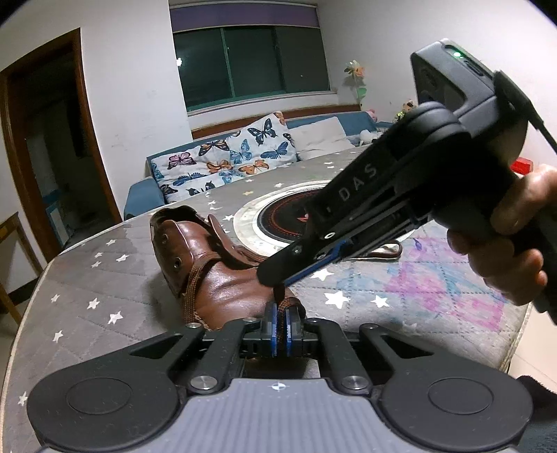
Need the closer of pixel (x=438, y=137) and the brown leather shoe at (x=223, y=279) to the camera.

pixel (x=438, y=137)

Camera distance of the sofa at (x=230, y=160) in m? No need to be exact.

1.88

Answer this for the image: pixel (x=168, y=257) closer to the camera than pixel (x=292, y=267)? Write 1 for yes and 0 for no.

0

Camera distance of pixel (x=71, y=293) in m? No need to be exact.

0.33

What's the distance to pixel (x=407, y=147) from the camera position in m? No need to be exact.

0.08

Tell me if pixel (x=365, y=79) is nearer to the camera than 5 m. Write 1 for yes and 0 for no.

1

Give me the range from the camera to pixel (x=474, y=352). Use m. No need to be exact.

0.16

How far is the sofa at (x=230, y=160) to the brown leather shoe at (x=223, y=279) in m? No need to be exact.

1.84

